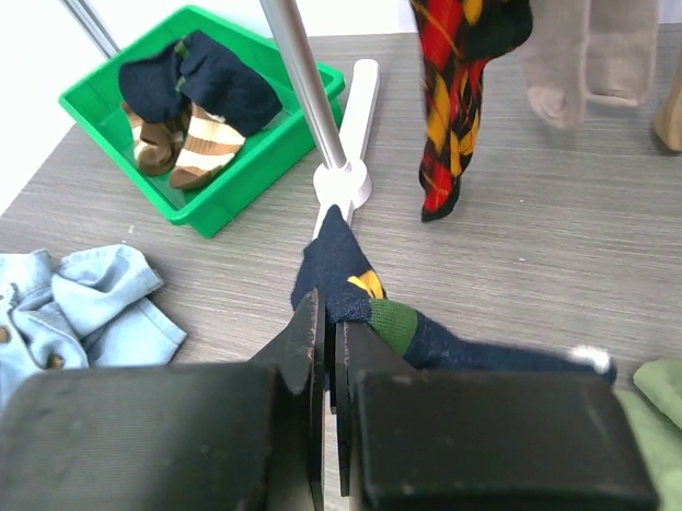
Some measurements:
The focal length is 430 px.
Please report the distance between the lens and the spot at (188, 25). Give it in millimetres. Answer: 663 mm
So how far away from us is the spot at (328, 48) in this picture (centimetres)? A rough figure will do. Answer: 61 cm
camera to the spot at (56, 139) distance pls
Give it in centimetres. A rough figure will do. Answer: 67 cm
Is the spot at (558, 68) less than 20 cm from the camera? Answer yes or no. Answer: No
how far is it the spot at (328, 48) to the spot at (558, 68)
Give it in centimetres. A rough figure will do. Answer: 37 cm
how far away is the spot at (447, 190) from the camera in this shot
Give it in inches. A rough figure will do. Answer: 13 in
